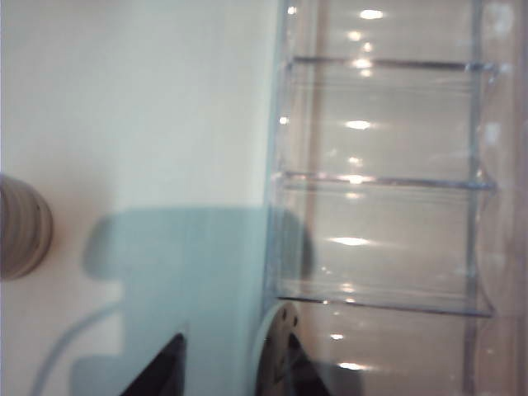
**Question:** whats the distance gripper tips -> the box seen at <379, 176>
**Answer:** 7.9 centimetres.

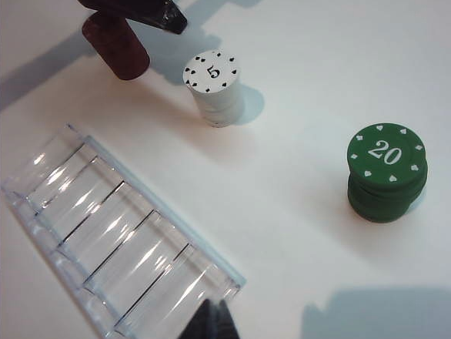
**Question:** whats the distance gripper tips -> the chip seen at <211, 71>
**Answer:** 19.3 centimetres.

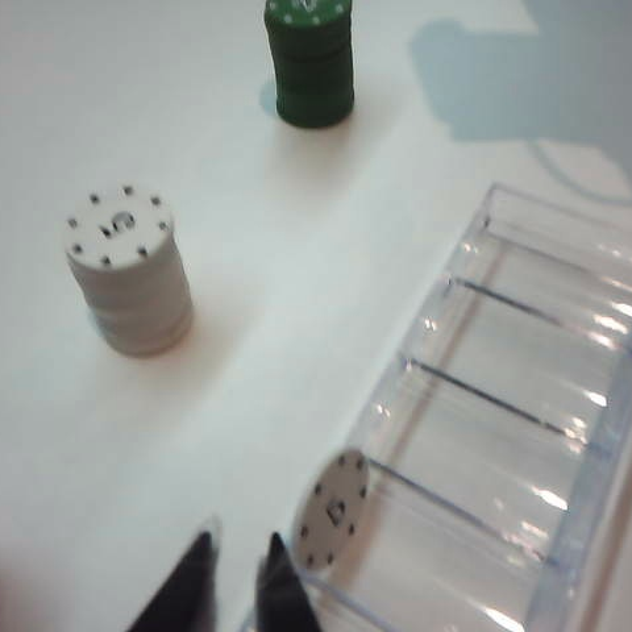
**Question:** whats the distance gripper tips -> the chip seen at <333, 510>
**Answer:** 9.1 centimetres.

